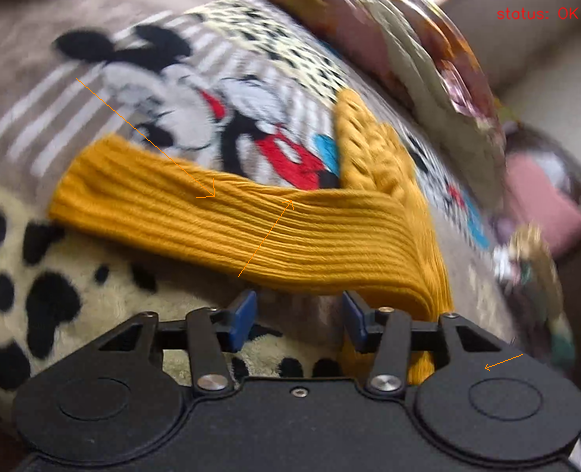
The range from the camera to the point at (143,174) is 140 millimetres.
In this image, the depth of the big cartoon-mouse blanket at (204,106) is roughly 221 millimetres.
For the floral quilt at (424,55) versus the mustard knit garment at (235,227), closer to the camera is the mustard knit garment.
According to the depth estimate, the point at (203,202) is 159 millimetres from the camera.
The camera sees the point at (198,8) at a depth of 322 millimetres.
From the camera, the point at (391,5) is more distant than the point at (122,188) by 523 millimetres.
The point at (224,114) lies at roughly 232 millimetres from the camera.
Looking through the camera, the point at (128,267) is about 130 millimetres away.
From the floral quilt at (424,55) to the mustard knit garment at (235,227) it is 829 millimetres.
